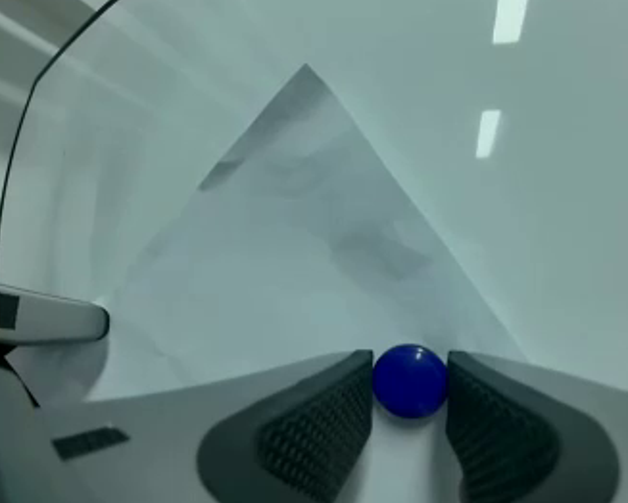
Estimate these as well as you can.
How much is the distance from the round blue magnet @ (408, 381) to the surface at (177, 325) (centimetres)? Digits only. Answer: 12.7
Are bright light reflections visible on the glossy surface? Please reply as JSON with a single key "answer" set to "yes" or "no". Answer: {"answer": "yes"}
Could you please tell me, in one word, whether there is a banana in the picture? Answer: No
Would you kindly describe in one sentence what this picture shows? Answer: A gripper with two dark, textured fingers holds a small, round, shiny blue object in front of a pale, glossy surface with a whitish sheet-like area on it.
